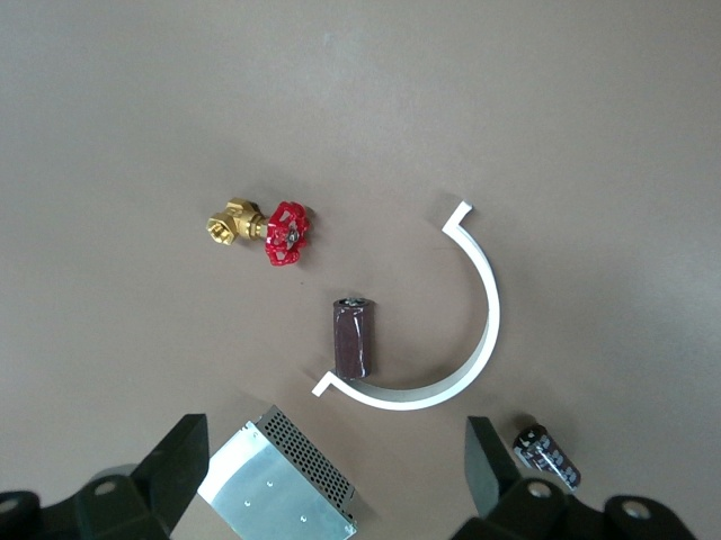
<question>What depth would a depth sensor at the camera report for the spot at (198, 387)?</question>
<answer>41.9 cm</answer>
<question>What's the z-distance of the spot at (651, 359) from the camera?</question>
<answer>32.2 cm</answer>
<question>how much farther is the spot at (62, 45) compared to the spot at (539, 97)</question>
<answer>7.8 cm</answer>
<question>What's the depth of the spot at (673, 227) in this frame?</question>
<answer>30.2 cm</answer>
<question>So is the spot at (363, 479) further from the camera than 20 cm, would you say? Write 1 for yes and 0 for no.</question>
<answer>1</answer>
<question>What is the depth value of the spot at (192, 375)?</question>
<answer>41.8 cm</answer>
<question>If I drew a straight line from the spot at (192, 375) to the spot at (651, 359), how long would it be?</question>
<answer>39.3 cm</answer>
